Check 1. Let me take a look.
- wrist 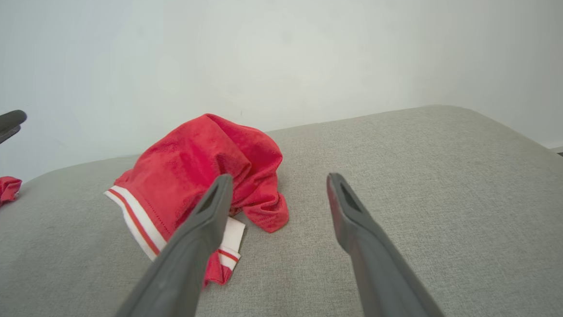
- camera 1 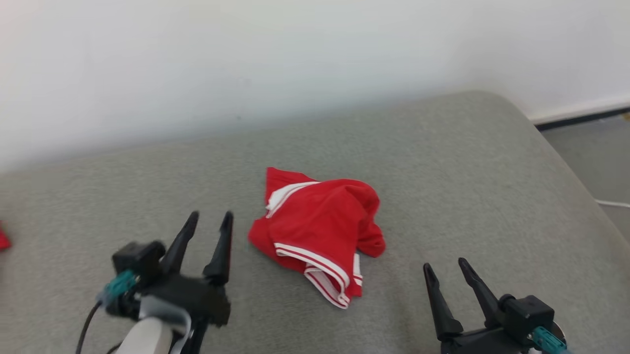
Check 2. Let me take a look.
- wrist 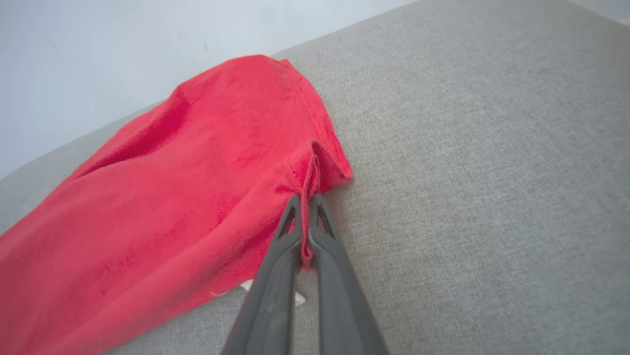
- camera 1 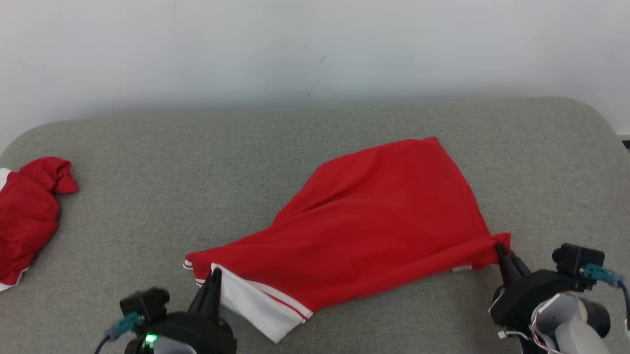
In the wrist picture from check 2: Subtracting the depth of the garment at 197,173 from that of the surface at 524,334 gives -86 mm.
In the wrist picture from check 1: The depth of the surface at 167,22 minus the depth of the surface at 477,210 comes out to 326 mm.
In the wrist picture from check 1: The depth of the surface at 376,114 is 488 mm.
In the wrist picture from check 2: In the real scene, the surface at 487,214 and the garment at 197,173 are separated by 207 mm, point to point.
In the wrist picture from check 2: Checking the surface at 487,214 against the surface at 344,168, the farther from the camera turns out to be the surface at 344,168.
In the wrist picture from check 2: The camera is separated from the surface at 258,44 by 503 mm.
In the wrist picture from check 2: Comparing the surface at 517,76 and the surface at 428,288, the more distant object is the surface at 517,76.
